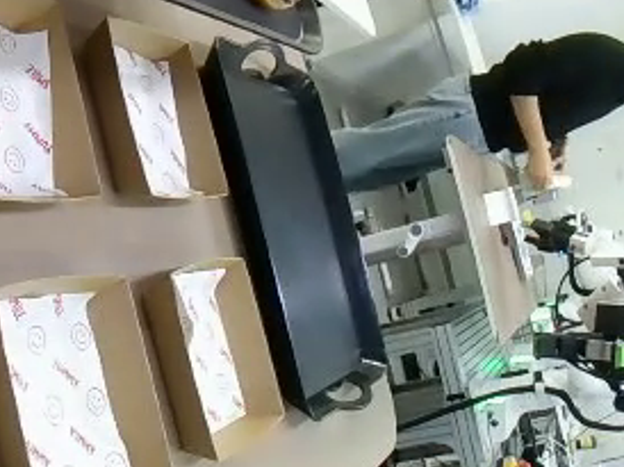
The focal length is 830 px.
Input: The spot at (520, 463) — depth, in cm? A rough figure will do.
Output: 258 cm.
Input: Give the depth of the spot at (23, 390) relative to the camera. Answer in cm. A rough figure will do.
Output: Close to 45 cm.
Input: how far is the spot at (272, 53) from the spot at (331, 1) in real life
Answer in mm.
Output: ~495 mm
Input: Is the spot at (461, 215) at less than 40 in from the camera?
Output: no
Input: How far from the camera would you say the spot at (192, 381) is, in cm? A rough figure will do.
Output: Roughly 58 cm.
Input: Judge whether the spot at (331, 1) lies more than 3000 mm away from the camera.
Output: no
